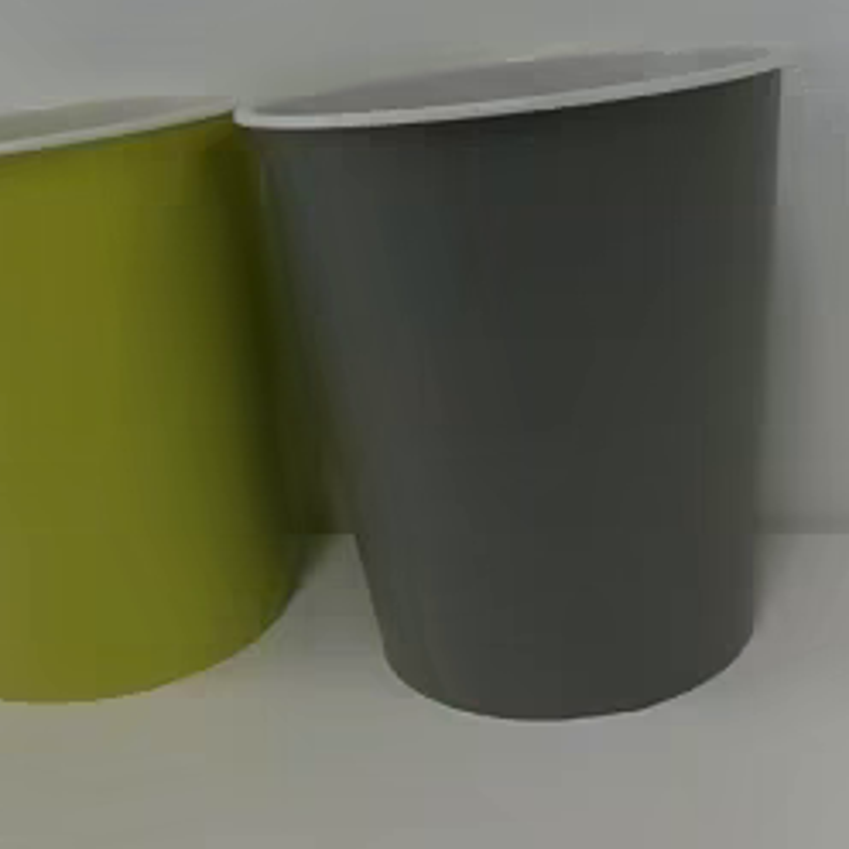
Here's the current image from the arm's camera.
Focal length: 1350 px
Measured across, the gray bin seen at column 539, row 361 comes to 16.1 cm.
